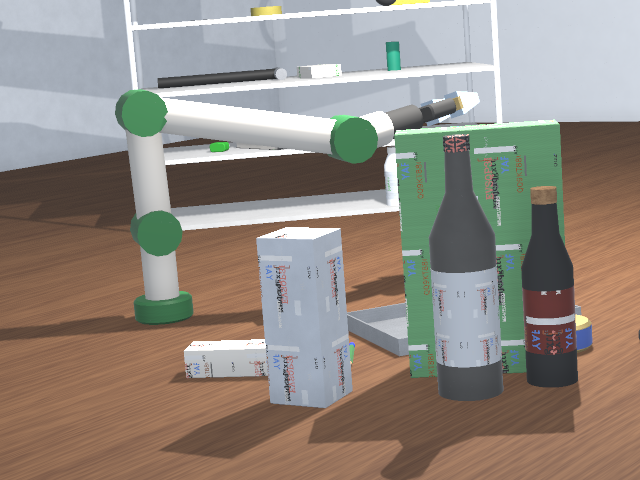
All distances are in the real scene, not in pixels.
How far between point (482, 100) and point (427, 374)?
3.448 meters

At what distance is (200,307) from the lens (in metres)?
2.068

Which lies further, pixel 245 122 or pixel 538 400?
pixel 245 122

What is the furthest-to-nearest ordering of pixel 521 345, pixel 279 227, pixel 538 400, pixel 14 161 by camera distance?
1. pixel 14 161
2. pixel 279 227
3. pixel 521 345
4. pixel 538 400

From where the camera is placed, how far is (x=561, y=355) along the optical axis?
1489mm

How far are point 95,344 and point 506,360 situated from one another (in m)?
0.637

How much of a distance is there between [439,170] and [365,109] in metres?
3.782

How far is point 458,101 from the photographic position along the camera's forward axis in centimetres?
202.3

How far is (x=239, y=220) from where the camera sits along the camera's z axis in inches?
113.47

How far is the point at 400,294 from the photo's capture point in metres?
2.050

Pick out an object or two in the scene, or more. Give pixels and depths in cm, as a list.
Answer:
- box (305, 316): 147.2 cm

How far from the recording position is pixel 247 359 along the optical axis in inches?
64.46

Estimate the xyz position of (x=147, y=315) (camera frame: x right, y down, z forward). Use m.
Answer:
(-0.265, 0.116, 1.968)

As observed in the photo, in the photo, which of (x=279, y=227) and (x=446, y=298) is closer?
(x=446, y=298)

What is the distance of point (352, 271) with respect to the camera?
7.425 feet

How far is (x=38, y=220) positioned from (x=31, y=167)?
54.99 inches

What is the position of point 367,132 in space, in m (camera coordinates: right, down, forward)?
(0.071, -0.161, 1.921)

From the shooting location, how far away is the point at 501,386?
1.488 meters
